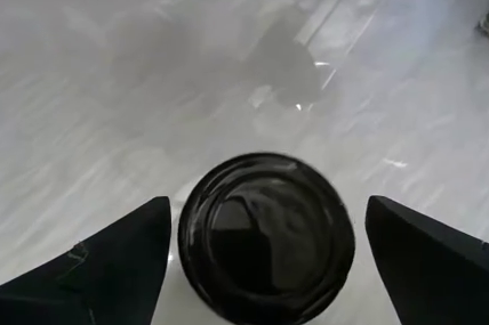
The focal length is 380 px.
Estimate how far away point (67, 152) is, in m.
0.203
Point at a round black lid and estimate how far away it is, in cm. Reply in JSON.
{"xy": [265, 230], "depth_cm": 9.5}
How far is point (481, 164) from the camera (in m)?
0.229
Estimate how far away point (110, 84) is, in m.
0.219
